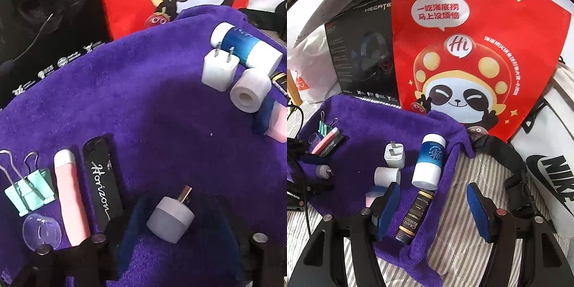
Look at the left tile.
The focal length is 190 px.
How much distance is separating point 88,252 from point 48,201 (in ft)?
0.262

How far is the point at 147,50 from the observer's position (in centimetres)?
17.9

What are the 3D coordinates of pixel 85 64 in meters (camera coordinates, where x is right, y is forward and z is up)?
(-0.057, 0.163, 0.074)

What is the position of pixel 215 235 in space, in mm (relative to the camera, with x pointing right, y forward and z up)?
(45, 108, -61)

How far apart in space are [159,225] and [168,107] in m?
0.096

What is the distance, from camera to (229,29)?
161 mm

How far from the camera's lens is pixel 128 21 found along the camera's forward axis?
0.181 metres

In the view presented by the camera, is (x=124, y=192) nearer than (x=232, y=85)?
Yes

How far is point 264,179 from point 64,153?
6.04 inches

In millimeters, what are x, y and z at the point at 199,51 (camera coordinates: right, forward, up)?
(59, 189, 104)

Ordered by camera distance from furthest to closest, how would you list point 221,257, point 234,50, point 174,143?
point 234,50, point 174,143, point 221,257

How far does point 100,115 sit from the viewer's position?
0.163 m

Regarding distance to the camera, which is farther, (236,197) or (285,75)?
(285,75)

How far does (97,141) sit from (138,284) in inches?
4.16

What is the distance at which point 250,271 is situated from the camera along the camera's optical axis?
0.054 meters

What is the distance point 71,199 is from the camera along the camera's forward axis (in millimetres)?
122

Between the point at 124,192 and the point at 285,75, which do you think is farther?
the point at 285,75

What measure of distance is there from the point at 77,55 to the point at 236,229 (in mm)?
228

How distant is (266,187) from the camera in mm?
116

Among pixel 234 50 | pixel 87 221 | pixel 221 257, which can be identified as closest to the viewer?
pixel 221 257

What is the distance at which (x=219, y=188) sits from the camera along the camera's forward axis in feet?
0.400

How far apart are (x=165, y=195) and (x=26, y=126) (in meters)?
0.142

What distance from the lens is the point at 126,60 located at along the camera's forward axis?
0.176m
